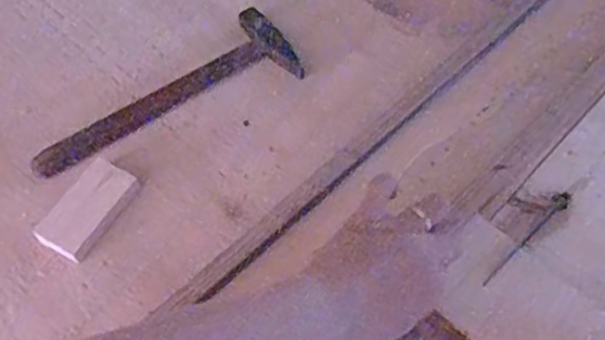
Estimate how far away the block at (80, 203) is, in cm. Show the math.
Edges: (119, 167), (53, 250)
True size ≈ 9.4 cm
Size in the image = sqrt((119 - 53)^2 + (250 - 167)^2) = 106 px
Focal length ≈ 640 px
Distance from the camera = focal length * true size / size in the image = 640 * 9.4 / 106 = 56.8 cm
